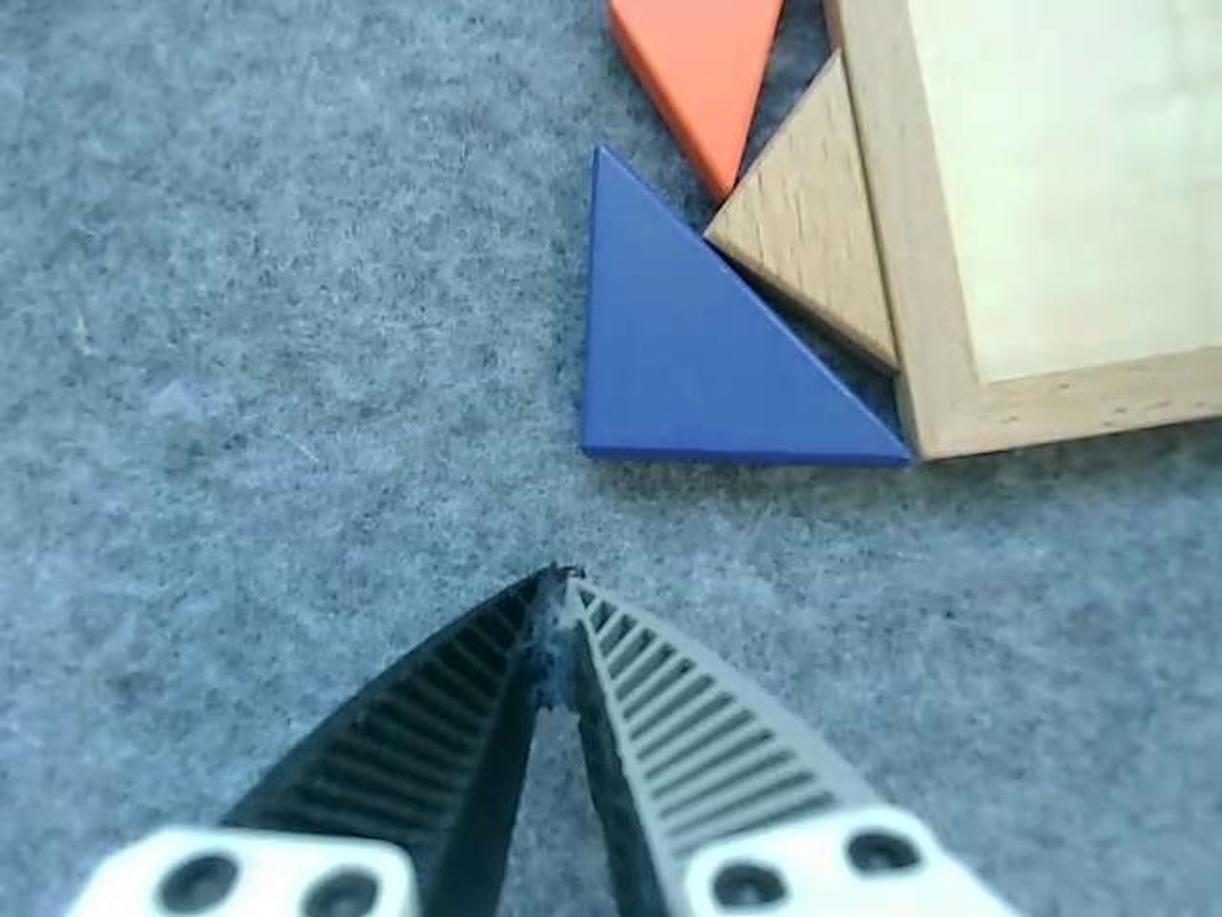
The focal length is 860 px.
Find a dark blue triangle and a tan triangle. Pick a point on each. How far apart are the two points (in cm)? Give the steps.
Dark blue triangle: at (688, 352), depth: about 12.0 cm
Tan triangle: at (821, 237), depth: about 12.0 cm
Gap in the image plane: about 2.4 cm
Depth gap = 12.0 - 12.0 = 0.0 cm
Straight-line distance = sqrt(gap in the image plane^2 + depth gap^2) = sqrt(2.4^2 + 0.0^2) = 2.4 cm
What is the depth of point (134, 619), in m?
0.137
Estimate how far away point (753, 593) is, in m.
0.128
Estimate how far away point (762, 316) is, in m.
0.120
